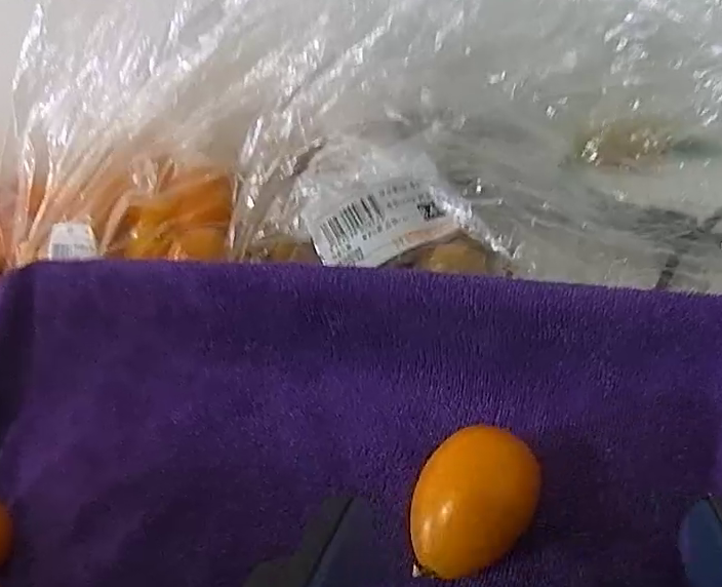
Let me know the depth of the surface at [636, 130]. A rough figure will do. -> 9 in
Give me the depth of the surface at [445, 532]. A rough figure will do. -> 6 in
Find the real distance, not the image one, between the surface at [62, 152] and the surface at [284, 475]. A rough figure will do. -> 9 in
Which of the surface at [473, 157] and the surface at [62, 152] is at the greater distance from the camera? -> The surface at [62, 152]
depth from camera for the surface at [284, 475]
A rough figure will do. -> 8 in
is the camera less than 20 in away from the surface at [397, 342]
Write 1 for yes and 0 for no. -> 1
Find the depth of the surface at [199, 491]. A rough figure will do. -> 8 in
